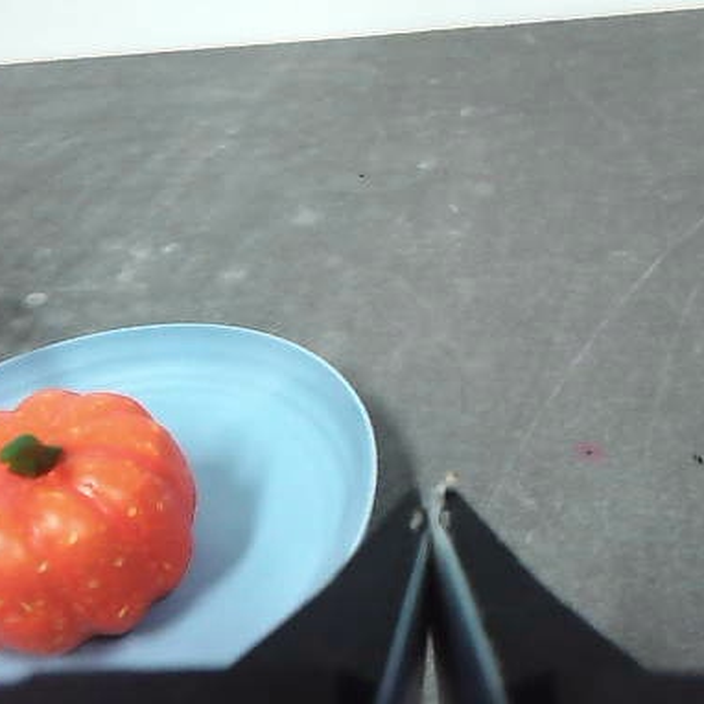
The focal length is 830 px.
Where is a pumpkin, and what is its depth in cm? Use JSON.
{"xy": [45, 526], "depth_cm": 22.4}
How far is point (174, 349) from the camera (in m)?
0.345
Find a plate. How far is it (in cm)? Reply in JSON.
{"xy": [271, 430], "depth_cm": 31.8}
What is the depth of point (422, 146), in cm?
52.8
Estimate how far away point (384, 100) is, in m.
0.601
